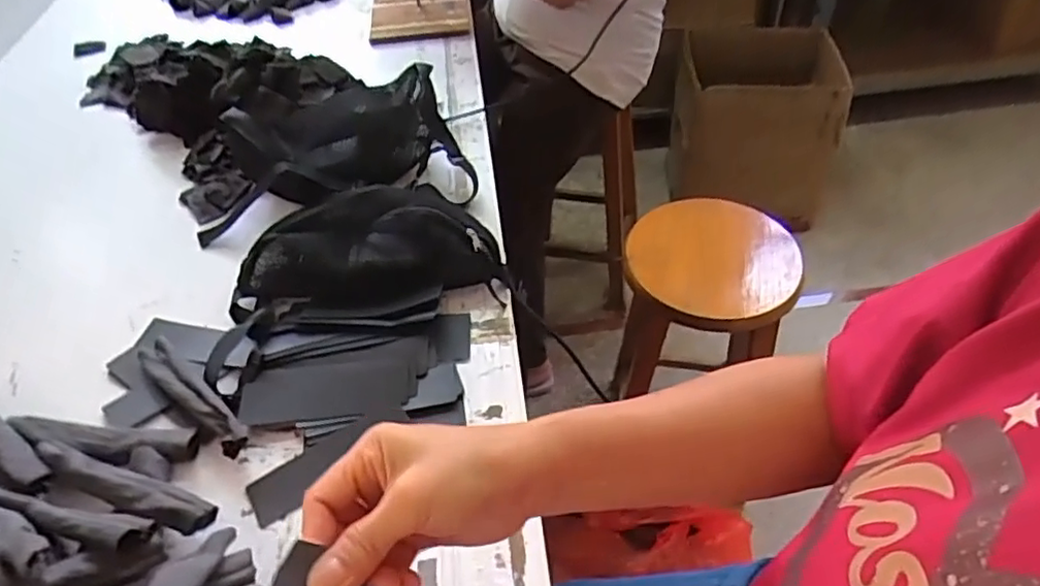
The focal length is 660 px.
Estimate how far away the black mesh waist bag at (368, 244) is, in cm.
73.0
